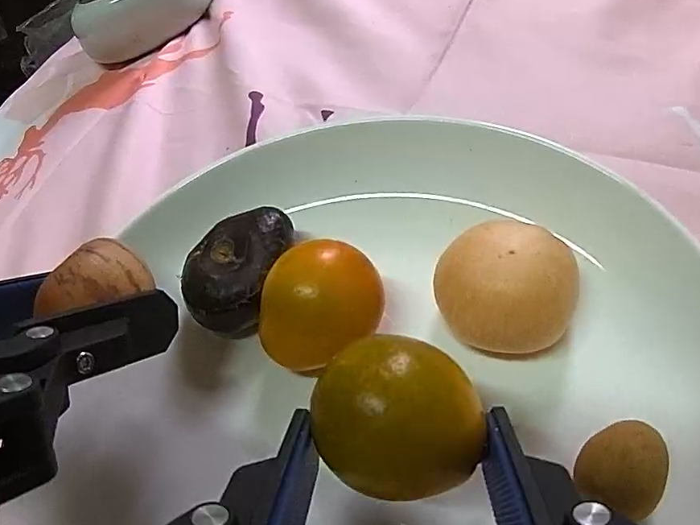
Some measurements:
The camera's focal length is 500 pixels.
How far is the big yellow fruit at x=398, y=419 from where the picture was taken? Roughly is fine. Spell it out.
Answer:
Ten centimetres
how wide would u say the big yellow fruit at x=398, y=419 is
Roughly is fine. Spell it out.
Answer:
Four centimetres
